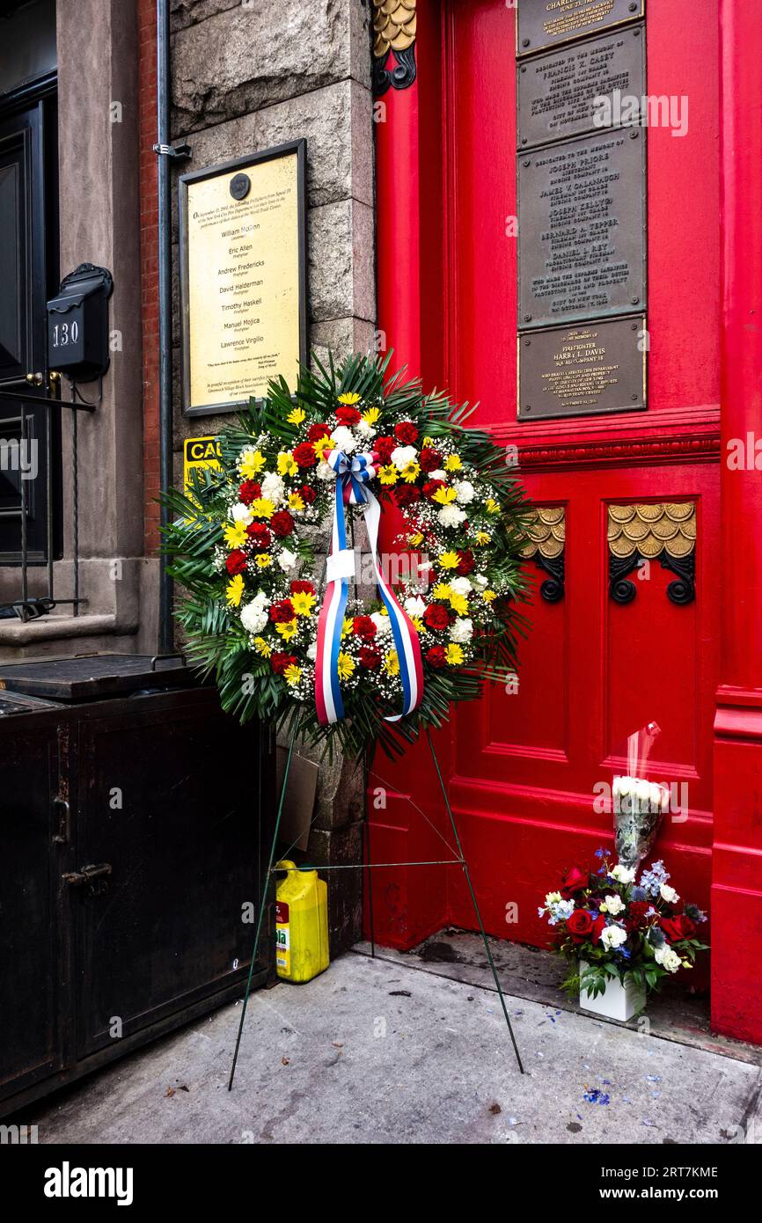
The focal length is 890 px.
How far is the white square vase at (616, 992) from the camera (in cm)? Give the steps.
Opposite edges: (580, 984), (644, 1008)
Physical size ≈ 24.4 cm
Size in the image = √((644 - 580)² + (1008 - 984)²) = 68 px
Distance = focal length × physical size / size in the image = 890 × 24.4 / 68 = 319.4 cm
